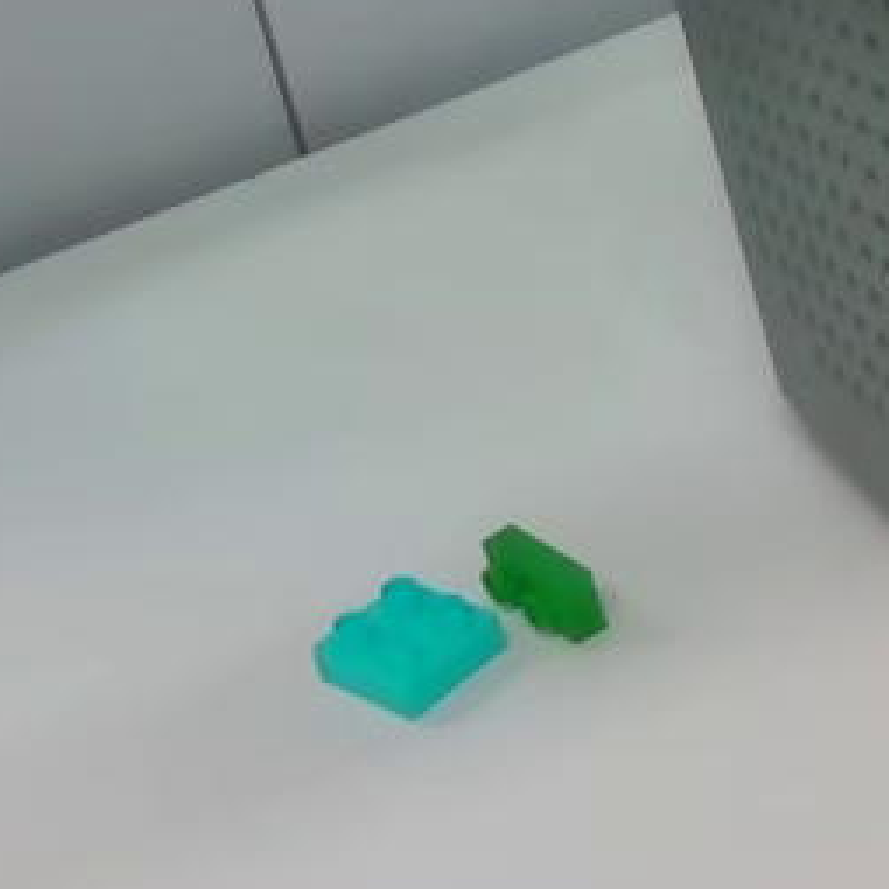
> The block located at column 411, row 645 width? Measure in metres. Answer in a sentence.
My estimate is 0.035 metres.
